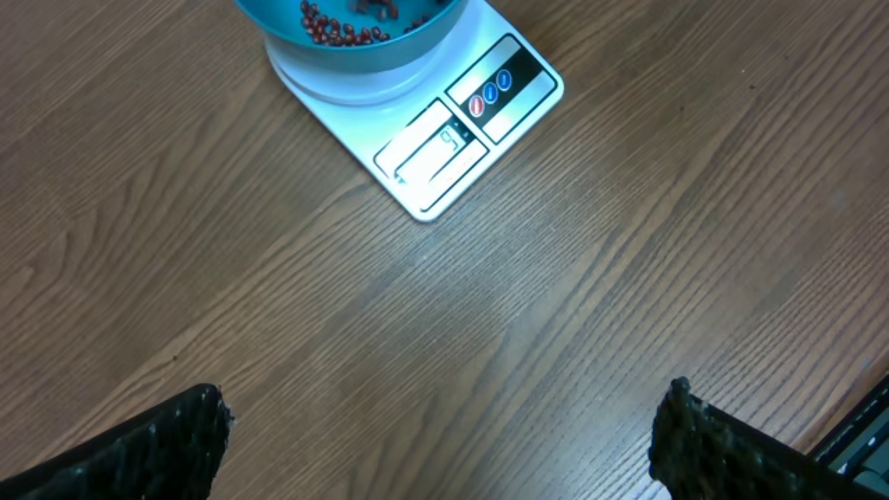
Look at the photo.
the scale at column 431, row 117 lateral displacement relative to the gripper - 11 mm left
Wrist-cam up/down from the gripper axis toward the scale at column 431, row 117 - up
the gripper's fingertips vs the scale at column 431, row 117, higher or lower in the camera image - lower
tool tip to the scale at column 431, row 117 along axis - 269 mm
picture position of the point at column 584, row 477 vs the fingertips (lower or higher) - lower
